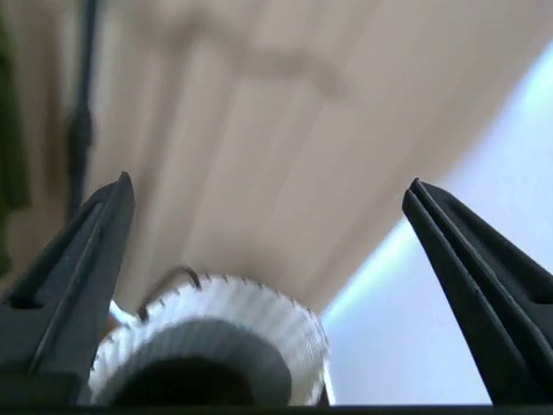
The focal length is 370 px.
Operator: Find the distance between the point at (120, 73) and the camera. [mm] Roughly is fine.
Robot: 666 mm
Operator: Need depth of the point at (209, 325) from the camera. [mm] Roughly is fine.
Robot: 889 mm
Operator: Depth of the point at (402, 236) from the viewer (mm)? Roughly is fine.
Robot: 916 mm
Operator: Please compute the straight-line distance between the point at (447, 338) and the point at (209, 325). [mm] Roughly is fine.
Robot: 524 mm
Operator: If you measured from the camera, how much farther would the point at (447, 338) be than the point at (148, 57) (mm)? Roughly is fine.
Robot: 140 mm
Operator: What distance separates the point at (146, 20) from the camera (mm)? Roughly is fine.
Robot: 615 mm
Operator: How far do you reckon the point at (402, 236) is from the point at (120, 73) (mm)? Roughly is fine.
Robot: 713 mm
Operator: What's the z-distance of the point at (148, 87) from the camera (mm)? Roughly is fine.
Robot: 703 mm
